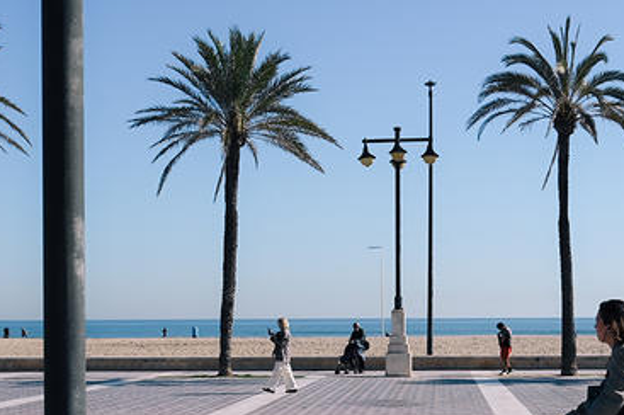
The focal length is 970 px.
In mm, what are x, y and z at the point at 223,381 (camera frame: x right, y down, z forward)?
(-2385, 4723, 26406)

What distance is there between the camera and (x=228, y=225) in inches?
1132

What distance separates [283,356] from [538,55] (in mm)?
12907

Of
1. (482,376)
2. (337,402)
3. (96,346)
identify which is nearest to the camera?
(337,402)

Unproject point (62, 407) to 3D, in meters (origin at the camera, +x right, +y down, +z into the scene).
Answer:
(-0.96, 0.77, 3.79)

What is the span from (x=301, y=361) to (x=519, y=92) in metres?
11.0

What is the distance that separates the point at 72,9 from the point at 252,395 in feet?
57.5

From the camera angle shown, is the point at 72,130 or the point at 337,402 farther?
the point at 337,402

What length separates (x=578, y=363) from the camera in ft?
102

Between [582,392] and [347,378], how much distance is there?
784 centimetres

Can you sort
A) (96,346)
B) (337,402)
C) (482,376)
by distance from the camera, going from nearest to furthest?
(337,402), (482,376), (96,346)

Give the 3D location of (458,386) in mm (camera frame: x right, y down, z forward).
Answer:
(3537, 4344, 23172)

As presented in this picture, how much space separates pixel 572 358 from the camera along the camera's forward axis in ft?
90.0

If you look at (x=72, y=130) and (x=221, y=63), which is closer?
(x=72, y=130)

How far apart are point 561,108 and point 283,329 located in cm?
1243

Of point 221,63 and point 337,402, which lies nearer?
point 337,402

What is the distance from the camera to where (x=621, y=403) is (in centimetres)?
486

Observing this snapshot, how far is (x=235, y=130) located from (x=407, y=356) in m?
8.24

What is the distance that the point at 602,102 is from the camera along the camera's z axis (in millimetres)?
28193

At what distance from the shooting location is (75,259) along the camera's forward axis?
3.88m

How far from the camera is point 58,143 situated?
3929 millimetres

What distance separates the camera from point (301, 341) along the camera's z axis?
207ft

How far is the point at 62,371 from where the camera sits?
381 cm
